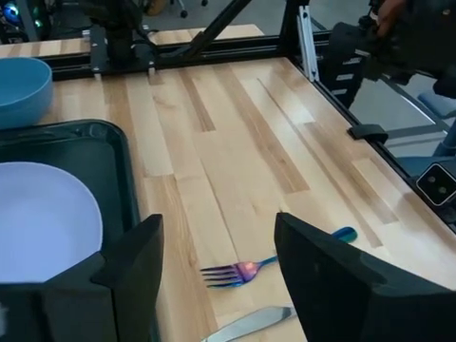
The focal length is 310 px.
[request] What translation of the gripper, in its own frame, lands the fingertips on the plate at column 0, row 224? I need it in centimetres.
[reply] left: 23.9 cm, down: 12.4 cm and forward: 22.1 cm
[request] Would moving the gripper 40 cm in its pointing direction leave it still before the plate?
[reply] no
